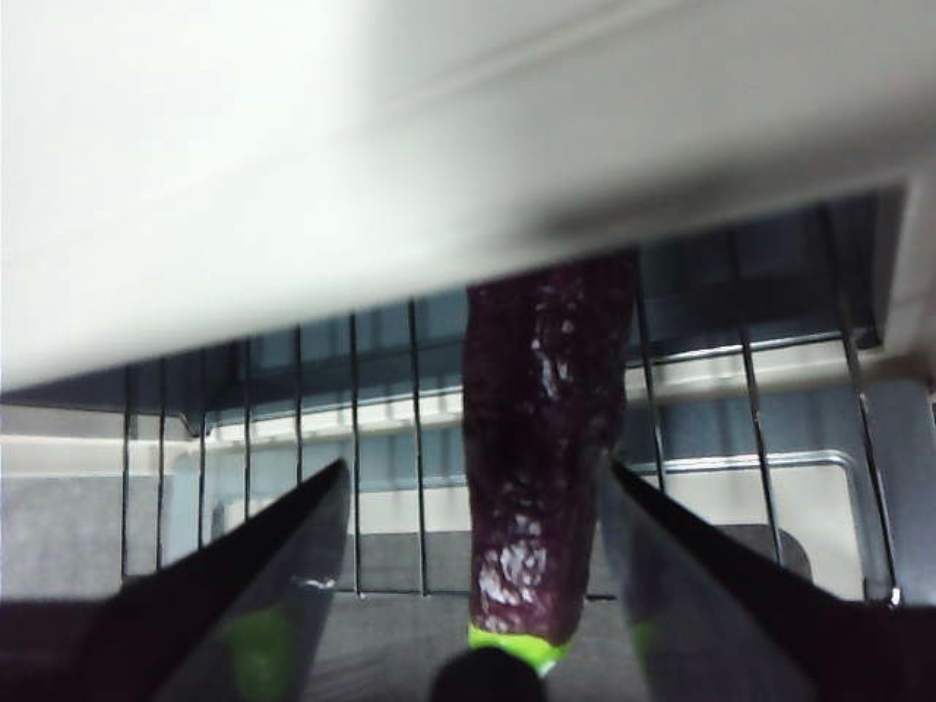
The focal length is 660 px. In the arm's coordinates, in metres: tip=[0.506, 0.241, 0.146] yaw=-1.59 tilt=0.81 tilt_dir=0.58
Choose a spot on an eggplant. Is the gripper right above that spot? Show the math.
Eggplant: pixel (540, 440)
Going straight down, the gripper lands at: (495, 478)
Gap right in the picture: about 0.010 m
Gap up in the picture: about 0.007 m
Picture right, in the arm's axes = (cos(yaw), sin(yaw)) = (cos(-1.59), sin(-1.59)) = (-0.019, -1.000)
Picture up, in the arm's axes = (-sin(yaw), cos(yaw)) = (1.000, -0.019)
Move = gap right * picture right + gap up * picture up = 0.010 * (-0.019, -1.000) + 0.007 * (1.000, -0.019) = (0.007, -0.010) m
New position = tip + move = (0.506, 0.241) + (0.007, -0.010) = (0.513, 0.231) m
Length of the move = sqrt(0.007^2 + (-0.010)^2) = 0.012 m
Lined up (within 0.02 m)? 0.012 < 0.02, so yes
